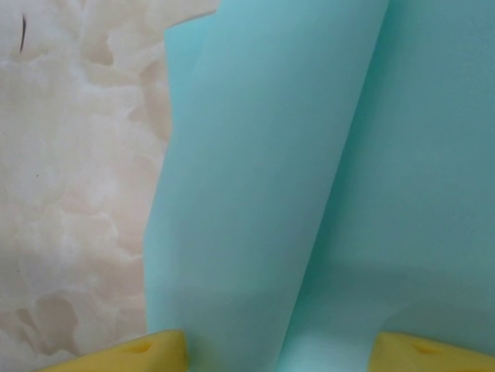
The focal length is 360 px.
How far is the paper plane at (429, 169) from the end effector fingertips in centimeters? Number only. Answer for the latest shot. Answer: 5.6
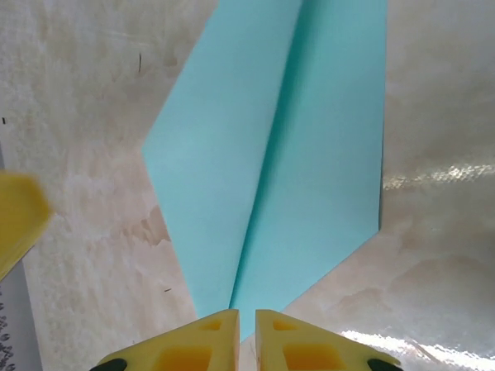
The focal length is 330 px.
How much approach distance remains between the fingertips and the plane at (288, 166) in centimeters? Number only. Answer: 6.8
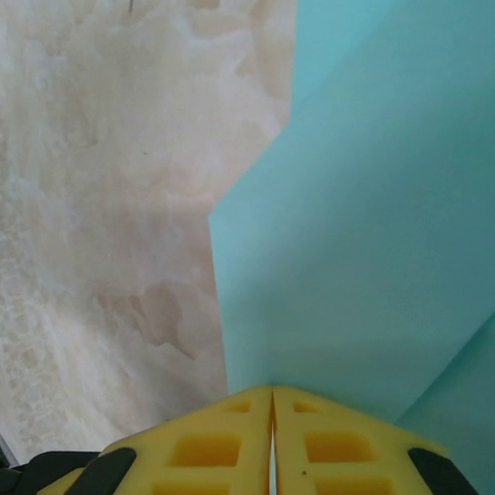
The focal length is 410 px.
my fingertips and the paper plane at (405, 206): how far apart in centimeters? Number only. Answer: 5.3
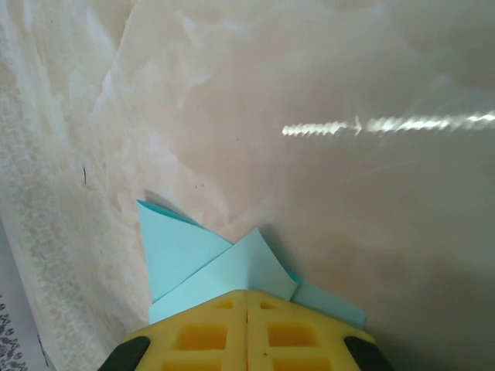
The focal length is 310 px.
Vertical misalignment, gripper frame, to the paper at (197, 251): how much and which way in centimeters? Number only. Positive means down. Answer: -0.6
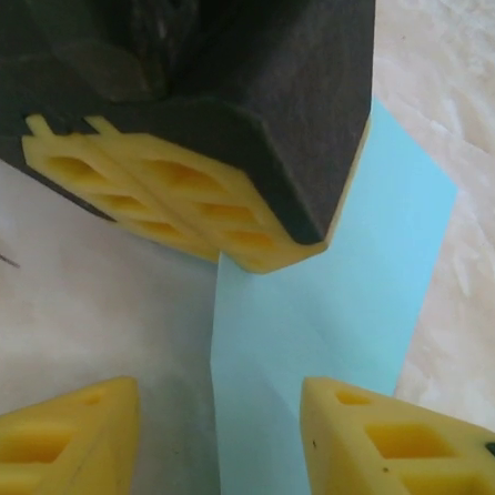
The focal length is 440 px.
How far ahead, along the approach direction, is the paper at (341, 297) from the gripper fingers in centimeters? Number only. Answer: 6.1
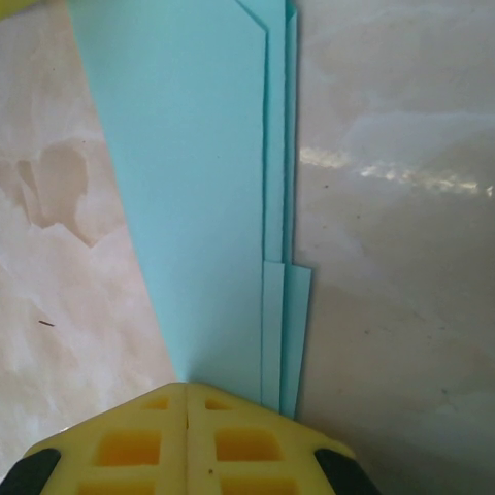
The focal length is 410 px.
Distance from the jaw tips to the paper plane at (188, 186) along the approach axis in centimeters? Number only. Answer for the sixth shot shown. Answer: 1.3
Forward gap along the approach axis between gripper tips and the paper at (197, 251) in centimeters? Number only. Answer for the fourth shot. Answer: 1.9
